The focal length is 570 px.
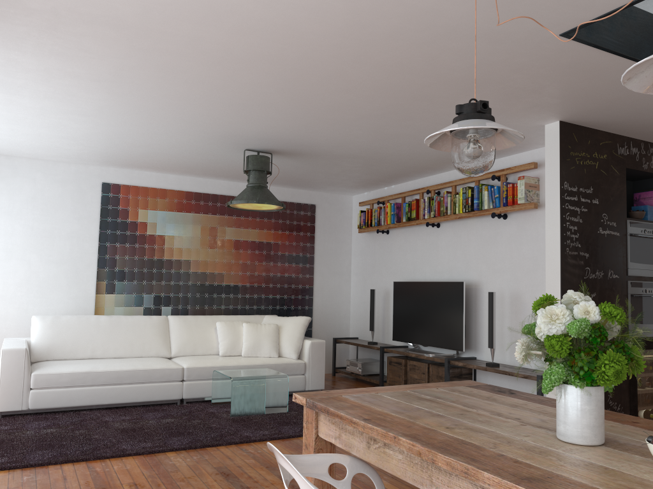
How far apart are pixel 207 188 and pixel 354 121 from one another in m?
3.11

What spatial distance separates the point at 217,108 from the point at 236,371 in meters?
2.49

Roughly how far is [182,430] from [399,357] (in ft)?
9.31

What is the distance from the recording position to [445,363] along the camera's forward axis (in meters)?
5.60

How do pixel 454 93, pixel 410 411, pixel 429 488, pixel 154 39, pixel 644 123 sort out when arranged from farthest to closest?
pixel 644 123
pixel 454 93
pixel 154 39
pixel 410 411
pixel 429 488

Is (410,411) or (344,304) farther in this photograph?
(344,304)

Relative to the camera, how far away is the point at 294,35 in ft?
9.88

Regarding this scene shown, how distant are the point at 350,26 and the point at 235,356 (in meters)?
4.12

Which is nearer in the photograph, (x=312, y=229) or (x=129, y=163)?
(x=129, y=163)

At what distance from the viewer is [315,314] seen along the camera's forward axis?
7.74 meters

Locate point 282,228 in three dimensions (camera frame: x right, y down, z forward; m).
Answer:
(-0.59, -0.22, 7.56)

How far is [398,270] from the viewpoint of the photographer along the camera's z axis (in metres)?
7.03

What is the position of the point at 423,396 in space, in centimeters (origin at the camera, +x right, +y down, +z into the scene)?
(39, 62, 230)

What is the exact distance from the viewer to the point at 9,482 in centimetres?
326

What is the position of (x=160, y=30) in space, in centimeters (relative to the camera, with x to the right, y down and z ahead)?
(-88, -113, 300)

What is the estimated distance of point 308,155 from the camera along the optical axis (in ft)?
18.8

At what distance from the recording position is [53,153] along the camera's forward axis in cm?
594

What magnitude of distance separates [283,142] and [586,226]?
269 cm

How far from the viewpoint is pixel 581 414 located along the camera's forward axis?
1.62 metres

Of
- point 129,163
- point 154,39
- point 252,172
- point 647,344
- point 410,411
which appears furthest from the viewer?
point 129,163

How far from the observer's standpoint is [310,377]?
606 cm

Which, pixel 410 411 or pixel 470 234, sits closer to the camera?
pixel 410 411

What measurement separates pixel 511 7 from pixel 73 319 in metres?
4.89
